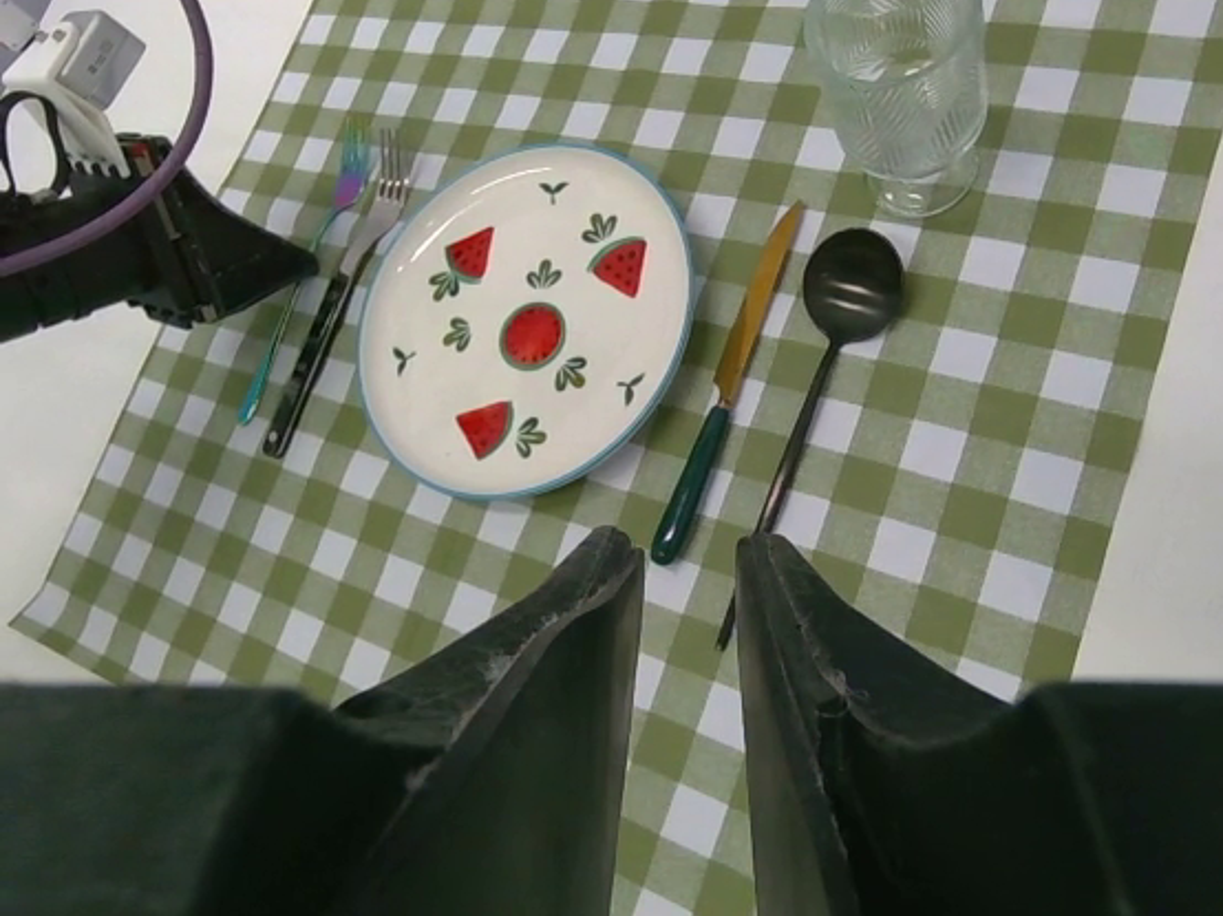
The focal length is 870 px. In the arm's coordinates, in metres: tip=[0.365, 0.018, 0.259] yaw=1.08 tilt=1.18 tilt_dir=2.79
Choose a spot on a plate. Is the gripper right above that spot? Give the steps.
Plate: pixel (526, 312)
Where the gripper would land: (881, 633)
Error right in the picture ≈ -0.184 m
Error up in the picture ≈ 0.177 m
Picture right, in the arm's axes = (cos(yaw), sin(yaw)) = (cos(1.08), sin(1.08)) = (0.471, 0.882)
Picture up, in the arm's axes = (-sin(yaw), cos(yaw)) = (-0.882, 0.471)
Move = error right * picture right + error up * picture up = -0.184 * (0.471, 0.882) + 0.177 * (-0.882, 0.471) = (-0.243, -0.079) m
New position = tip + move = (0.365, 0.018) + (-0.243, -0.079) = (0.122, -0.061) m
Distance to move = sqrt((-0.243)^2 + (-0.079)^2) = 0.256 m
Lined up (within 0.02 m)? 0.256 >= 0.02, so no
